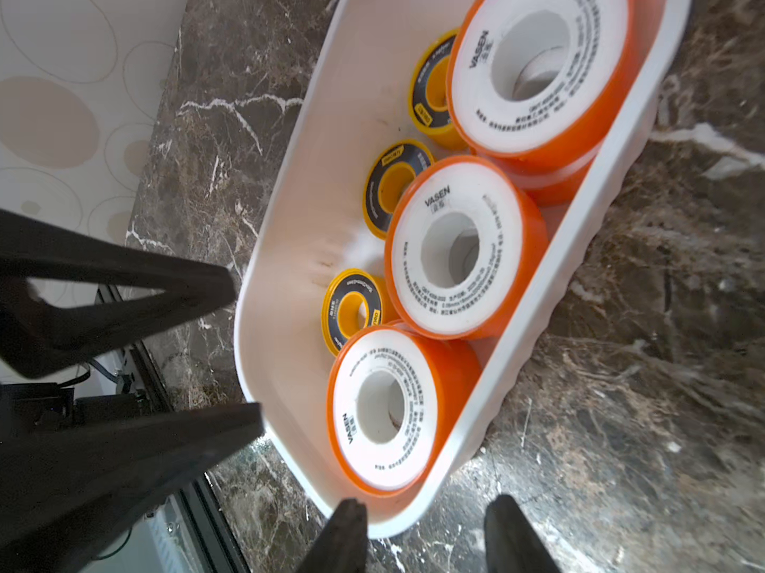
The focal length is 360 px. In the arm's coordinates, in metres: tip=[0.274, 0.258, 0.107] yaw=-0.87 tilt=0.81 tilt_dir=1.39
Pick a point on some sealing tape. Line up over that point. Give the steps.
Sealing tape: pixel (467, 238)
Spot straight below the gripper: (536, 445)
Offset right in the picture: about -0.014 m
Offset up in the picture: about 0.088 m
Picture right, in the arm's axes = (cos(yaw), sin(yaw)) = (cos(-0.87), sin(-0.87)) = (0.645, -0.764)
Picture up, in the arm's axes = (-sin(yaw), cos(yaw)) = (0.764, 0.645)
Move = offset right * picture right + offset up * picture up = -0.014 * (0.645, -0.764) + 0.088 * (0.764, 0.645) = (0.058, 0.067) m
Goal = tip + move = (0.274, 0.258) + (0.058, 0.067) = (0.332, 0.325) m
Distance to move = sqrt(0.058^2 + 0.067^2) = 0.089 m
Already lined up (within 0.02 m)? 0.089 >= 0.02, so no
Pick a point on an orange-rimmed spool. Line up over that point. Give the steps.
Orange-rimmed spool: pixel (541, 70)
Spot straight below the gripper: (536, 445)
Offset right in the picture: about 0.020 m
Offset up in the picture: about 0.148 m
Picture right, in the arm's axes = (cos(yaw), sin(yaw)) = (cos(-0.87), sin(-0.87)) = (0.645, -0.764)
Picture up, in the arm's axes = (-sin(yaw), cos(yaw)) = (0.764, 0.645)
Move = offset right * picture right + offset up * picture up = 0.020 * (0.645, -0.764) + 0.148 * (0.764, 0.645) = (0.126, 0.080) m
Goal = tip + move = (0.274, 0.258) + (0.126, 0.080) = (0.400, 0.338) m
Distance to move = sqrt(0.126^2 + 0.080^2) = 0.149 m
Already lined up (within 0.02 m)? 0.149 >= 0.02, so no
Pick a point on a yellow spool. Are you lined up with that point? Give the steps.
Yellow spool: pixel (428, 87)
Spot straight below the gripper: (536, 445)
Offset right in the picture: about -0.049 m
Offset up in the picture: about 0.182 m
Picture right, in the arm's axes = (cos(yaw), sin(yaw)) = (cos(-0.87), sin(-0.87)) = (0.645, -0.764)
Picture up, in the arm's axes = (-sin(yaw), cos(yaw)) = (0.764, 0.645)
Move = offset right * picture right + offset up * picture up = -0.049 * (0.645, -0.764) + 0.182 * (0.764, 0.645) = (0.107, 0.155) m
Goal = tip + move = (0.274, 0.258) + (0.107, 0.155) = (0.381, 0.413) m
Distance to move = sqrt(0.107^2 + 0.155^2) = 0.188 m
Lined up (within 0.02 m)? 0.188 >= 0.02, so no
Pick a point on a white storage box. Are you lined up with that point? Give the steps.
White storage box: pixel (315, 240)
Spot straight below the gripper: (536, 445)
Offset right in the picture: about -0.129 m
Offset up in the picture: about 0.110 m
Picture right, in the arm's axes = (cos(yaw), sin(yaw)) = (cos(-0.87), sin(-0.87)) = (0.645, -0.764)
Picture up, in the arm's axes = (-sin(yaw), cos(yaw)) = (0.764, 0.645)
Move = offset right * picture right + offset up * picture up = -0.129 * (0.645, -0.764) + 0.110 * (0.764, 0.645) = (0.001, 0.170) m
Goal = tip + move = (0.274, 0.258) + (0.001, 0.170) = (0.275, 0.428) m
Distance to move = sqrt(0.001^2 + 0.170^2) = 0.170 m
Lined up (within 0.02 m)? 0.170 >= 0.02, so no
